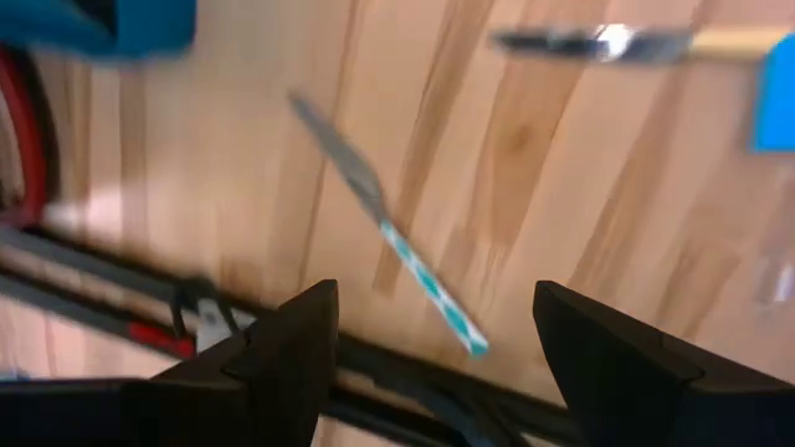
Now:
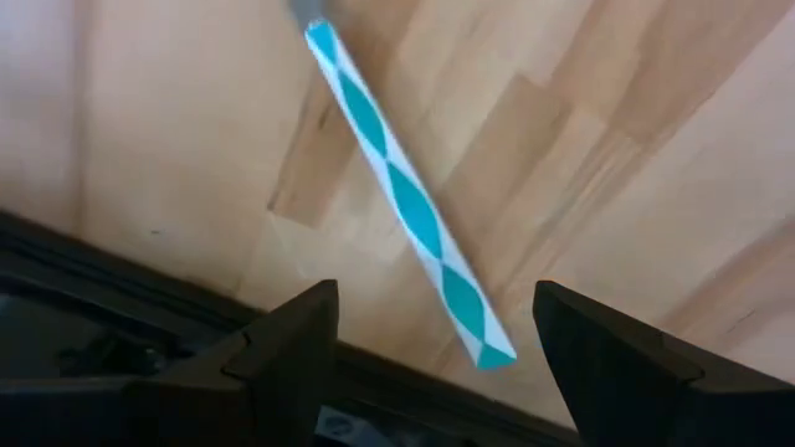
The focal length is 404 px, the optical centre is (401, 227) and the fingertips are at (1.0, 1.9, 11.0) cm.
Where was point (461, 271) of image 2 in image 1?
[453, 306]
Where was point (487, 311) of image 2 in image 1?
[470, 323]
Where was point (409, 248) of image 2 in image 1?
[429, 300]
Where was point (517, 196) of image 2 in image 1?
[467, 274]
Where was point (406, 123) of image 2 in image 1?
[419, 248]
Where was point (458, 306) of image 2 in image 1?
[456, 323]
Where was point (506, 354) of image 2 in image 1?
[482, 345]
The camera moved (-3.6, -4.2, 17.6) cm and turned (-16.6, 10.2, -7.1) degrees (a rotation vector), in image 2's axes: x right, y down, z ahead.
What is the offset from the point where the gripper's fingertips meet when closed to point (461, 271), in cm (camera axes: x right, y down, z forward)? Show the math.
Match in image 1: (453, 306)
Lens distortion: small
Without the rotation = (453, 306) rotated by (16.6, -10.2, 7.1) degrees = (377, 189)
Parallax in x = 377 - 461 = -84 px
Pixels from centre = 377 - 401 = -24 px
Depth = (focal length * move right - pixels from centre * move ahead) / parallax = (404 * (-3.6) - (-24) * 17.6) / (-84) = (-1454.4 - (-422.4)) / (-84) = -1032 / (-84) = 12.3 cm
Right of the camera = (x - centre x) * depth / focal length = (461 - 401) * 12.3 / 404 = 1.8 cm
Down from the camera = (y - centre y) * depth / focal length = (271 - 227) * 12.3 / 404 = 1.3 cm
Offset = (right, down, depth) - fingertips = (1.8, 1.3, 12.3) - (1.0, 1.9, 11.0) = (0.8, -0.6, 1.3) cm
If I closed now, would that point be between the fingertips? maybe
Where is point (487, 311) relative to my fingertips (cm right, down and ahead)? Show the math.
Match in image 1: (470, 323)
Lens distortion: small
Without the rotation = (470, 323) rotated by (16.6, -10.2, 7.1) degrees = (392, 207)
Parallax in y = 207 - 311 = -104 px
Pixels from centre = 207 - 227 = -20 px
Depth = (focal length * move down - pixels from centre * move ahead) / parallax = (404 * (-4.2) - (-20) * 17.6) / (-104) = (-1696.8 - (-352)) / (-104) = -1344.8 / (-104) = 12.9 cm
Right of the camera = (x - centre x) * depth / focal length = (487 - 401) * 12.9 / 404 = 2.7 cm
Down from the camera = (y - centre y) * depth / focal length = (311 - 227) * 12.9 / 404 = 2.7 cm
Offset = (right, down, depth) - fingertips = (2.7, 2.7, 12.9) - (1.0, 1.9, 11.0) = (1.7, 0.8, 1.9) cm
If I closed now, would that point be between the fingertips? no
